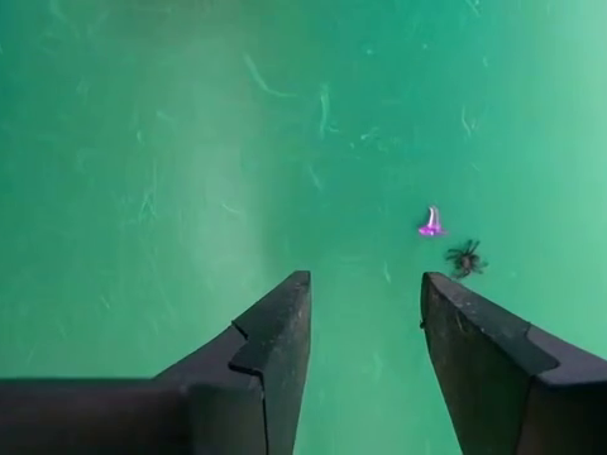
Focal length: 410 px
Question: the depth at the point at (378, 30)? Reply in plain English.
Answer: The point at (378, 30) is at a depth of 308 mm.

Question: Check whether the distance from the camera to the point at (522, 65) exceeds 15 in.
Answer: Nope

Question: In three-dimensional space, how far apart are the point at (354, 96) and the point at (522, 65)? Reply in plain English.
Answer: The point at (522, 65) lies at a distance from the point at (354, 96) of about 138 mm.

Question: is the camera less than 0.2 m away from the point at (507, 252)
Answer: Nope

